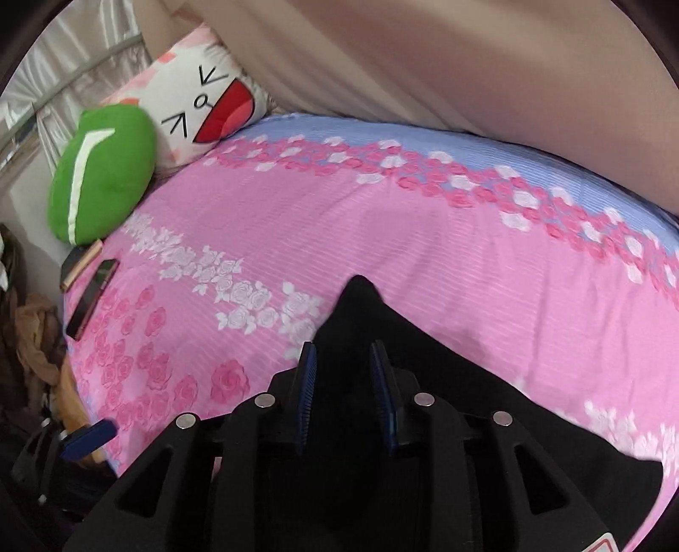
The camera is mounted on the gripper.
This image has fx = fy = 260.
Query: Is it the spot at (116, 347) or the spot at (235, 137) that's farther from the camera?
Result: The spot at (235, 137) sits farther back.
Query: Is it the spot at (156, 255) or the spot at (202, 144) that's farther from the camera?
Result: The spot at (202, 144) sits farther back.
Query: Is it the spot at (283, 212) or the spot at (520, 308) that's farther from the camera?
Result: The spot at (283, 212) sits farther back.
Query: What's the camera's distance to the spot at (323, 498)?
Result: It's roughly 134 mm from the lens.
